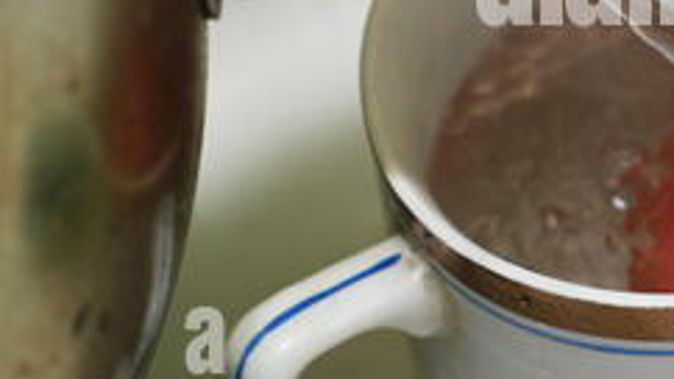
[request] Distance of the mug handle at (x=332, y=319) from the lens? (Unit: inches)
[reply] 13.9
